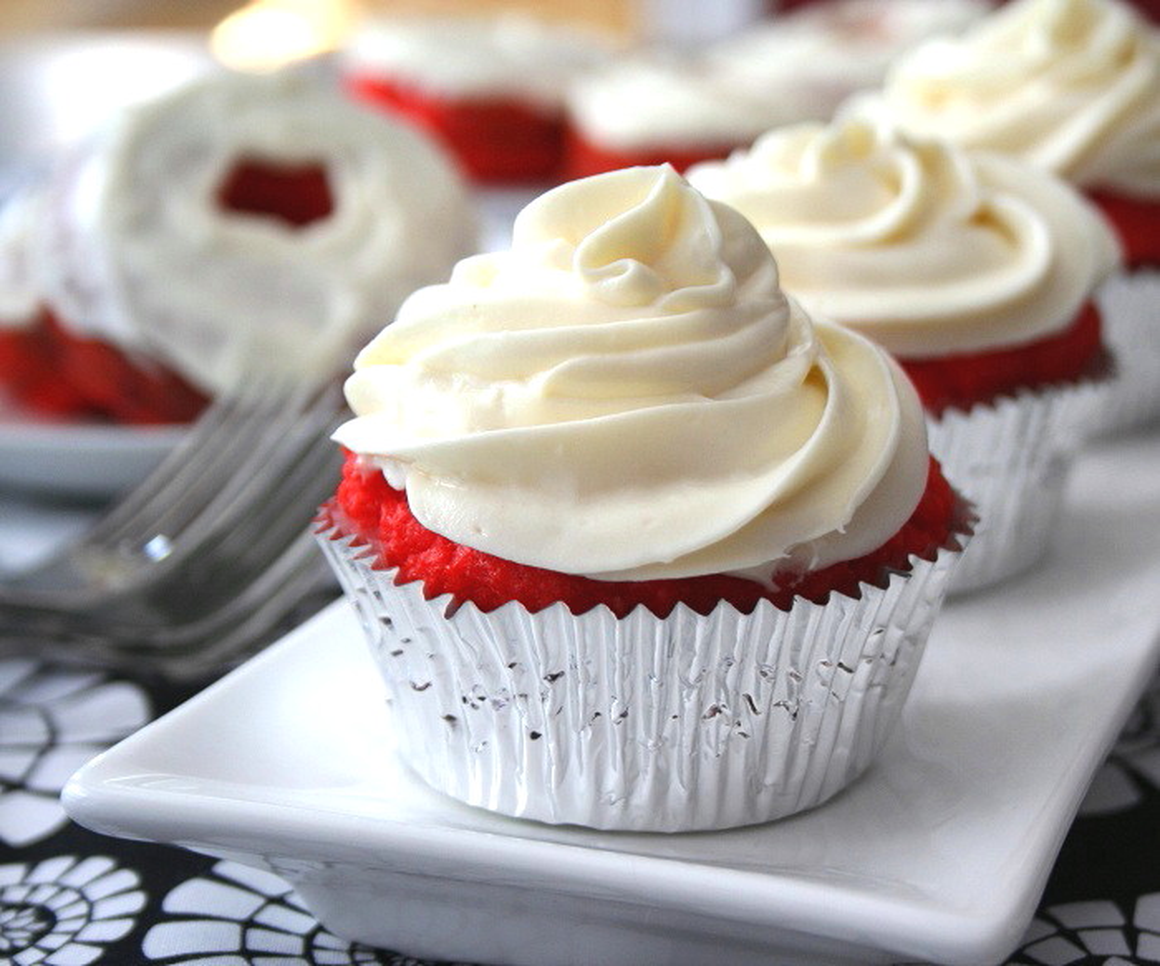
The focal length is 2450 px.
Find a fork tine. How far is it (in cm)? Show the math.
Location: (262, 473)
Opposite edges: (176, 555), (337, 405)
Apparent size = √((337 − 176)² + (555 − 405)²) = 220 px
Physical size ≈ 3.4 cm
Distance = focal length × physical size / apparent size = 2450 × 3.4 / 220 = 37.9 cm
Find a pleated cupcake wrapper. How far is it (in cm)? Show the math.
Location: (643, 698)
Opposite edges: (390, 698), (902, 698)
Apparent size = 902 − 390 = 512 px
Physical size ≈ 5.7 cm
Distance = focal length × physical size / apparent size = 2450 × 5.7 / 512 = 27.3 cm
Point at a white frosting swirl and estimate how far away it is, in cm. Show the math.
Location: (638, 396)
Opposite edges: (360, 357), (922, 446)
Apparent size = √((922 − 360)² + (446 − 357)²) = 569 px
Physical size ≈ 6.2 cm
Distance = focal length × physical size / apparent size = 2450 × 6.2 / 569 = 26.7 cm
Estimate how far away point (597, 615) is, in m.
0.26
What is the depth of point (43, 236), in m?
0.43
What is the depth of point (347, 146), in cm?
45.2
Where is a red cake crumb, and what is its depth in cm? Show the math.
Location: (584, 594)
Opposite edges: (320, 519), (932, 554)
Apparent size = √((932 − 320)² + (554 − 519)²) = 613 px
Physical size ≈ 6.7 cm
Distance = focal length × physical size / apparent size = 2450 × 6.7 / 613 = 26.8 cm
